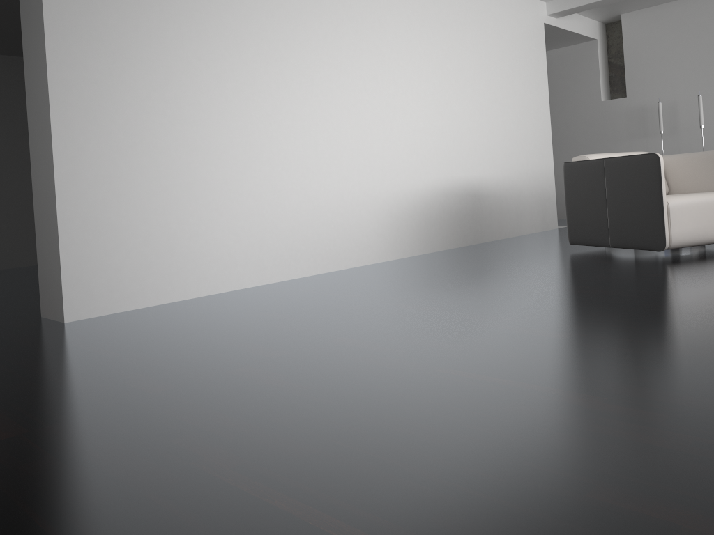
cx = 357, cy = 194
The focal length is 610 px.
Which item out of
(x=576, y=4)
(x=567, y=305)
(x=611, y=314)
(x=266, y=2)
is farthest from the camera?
(x=576, y=4)

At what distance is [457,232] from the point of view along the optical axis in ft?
17.7

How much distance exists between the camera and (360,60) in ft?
15.1

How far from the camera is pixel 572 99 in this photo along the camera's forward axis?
26.2 feet

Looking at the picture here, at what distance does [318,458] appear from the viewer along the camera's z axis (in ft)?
4.11

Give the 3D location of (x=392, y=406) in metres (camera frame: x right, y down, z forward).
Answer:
(0.09, 0.53, 1.53)

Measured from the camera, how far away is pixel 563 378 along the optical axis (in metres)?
1.65

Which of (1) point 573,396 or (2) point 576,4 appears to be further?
(2) point 576,4

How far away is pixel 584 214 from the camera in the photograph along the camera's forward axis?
4.37m

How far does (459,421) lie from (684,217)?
3.02 meters

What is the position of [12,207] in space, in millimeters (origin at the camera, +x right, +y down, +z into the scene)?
(-3653, 149, 6504)

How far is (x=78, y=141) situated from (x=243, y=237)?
112 cm

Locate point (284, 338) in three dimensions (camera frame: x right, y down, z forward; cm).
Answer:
(-28, 55, 236)

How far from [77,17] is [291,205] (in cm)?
168

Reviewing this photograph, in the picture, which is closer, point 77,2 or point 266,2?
point 77,2

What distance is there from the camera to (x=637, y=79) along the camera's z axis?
24.3 feet

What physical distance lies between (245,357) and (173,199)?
1.59 m

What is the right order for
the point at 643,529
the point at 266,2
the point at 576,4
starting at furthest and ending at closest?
the point at 576,4
the point at 266,2
the point at 643,529

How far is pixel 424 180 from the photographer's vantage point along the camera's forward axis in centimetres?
509

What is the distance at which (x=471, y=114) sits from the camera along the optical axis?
563cm

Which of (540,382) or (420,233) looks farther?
(420,233)

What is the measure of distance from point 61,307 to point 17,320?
34 cm

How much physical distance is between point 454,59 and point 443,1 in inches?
20.1
